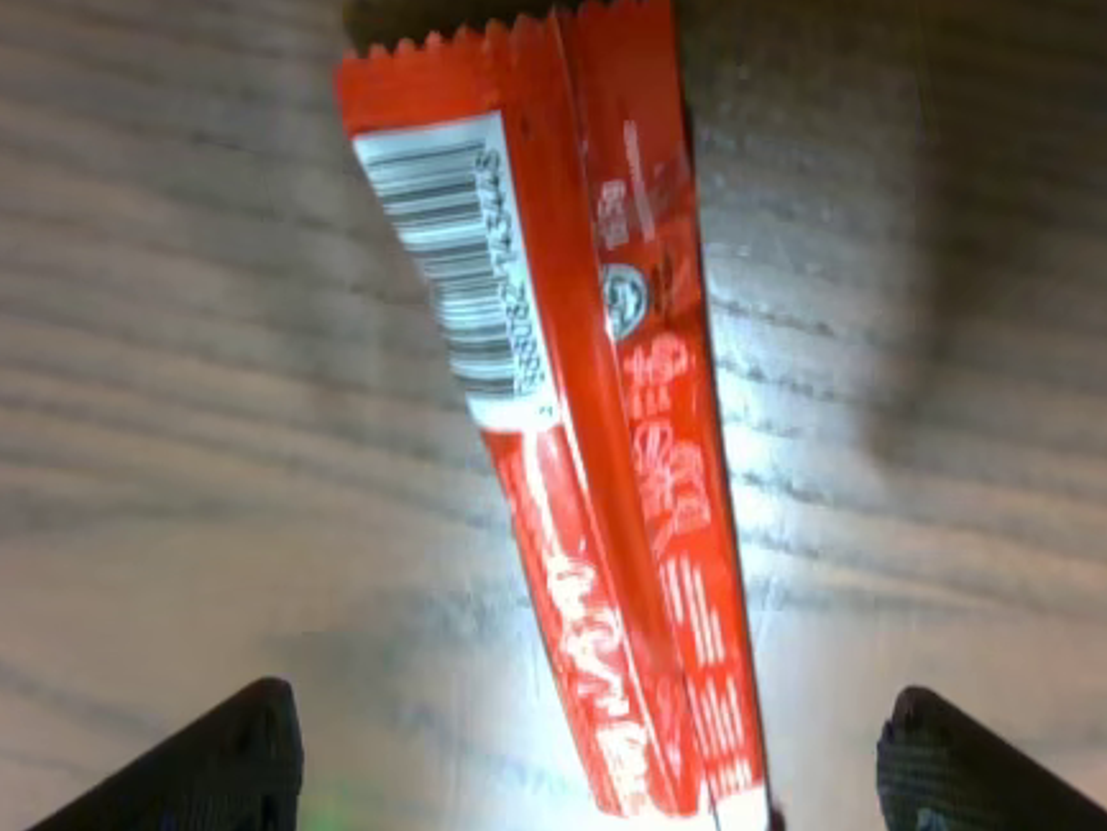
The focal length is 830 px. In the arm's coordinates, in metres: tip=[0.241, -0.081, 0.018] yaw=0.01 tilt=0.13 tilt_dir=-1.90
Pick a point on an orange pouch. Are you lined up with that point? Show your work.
Orange pouch: at (517, 118)
Going straight down, the gripper lands at: (593, 617)
Error right in the picture: about -0.008 m
Error up in the picture: about 0.063 m
Picture right, in the arm's axes = (cos(yaw), sin(yaw)) = (cos(0.01), sin(0.01)) = (1.000, 0.010)
Picture up, in the arm's axes = (-sin(yaw), cos(yaw)) = (-0.010, 1.000)
Move = error right * picture right + error up * picture up = -0.008 * (1.000, 0.010) + 0.063 * (-0.010, 1.000) = (-0.009, 0.063) m
Target = tip + move = (0.241, -0.081) + (-0.009, 0.063) = (0.232, -0.018) m
Length of the move = sqrt((-0.009)^2 + 0.063^2) = 0.064 m
Lined up (within 0.02 m)? 0.064 >= 0.02, so no
